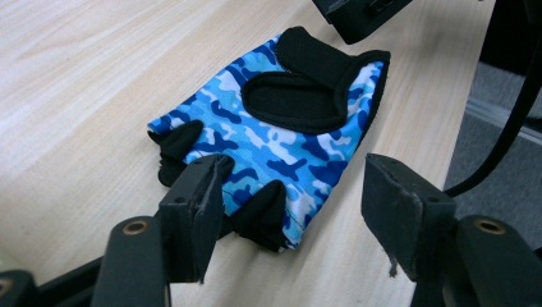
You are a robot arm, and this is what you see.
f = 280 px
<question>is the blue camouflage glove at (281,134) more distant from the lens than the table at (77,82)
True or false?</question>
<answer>false</answer>
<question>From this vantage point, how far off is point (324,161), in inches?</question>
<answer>4.9in</answer>
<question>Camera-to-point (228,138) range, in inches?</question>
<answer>5.1in</answer>
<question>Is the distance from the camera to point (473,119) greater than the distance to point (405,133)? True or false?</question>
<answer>true</answer>
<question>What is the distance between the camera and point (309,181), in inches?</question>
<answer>4.7in</answer>
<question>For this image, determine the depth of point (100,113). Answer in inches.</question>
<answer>6.2in</answer>
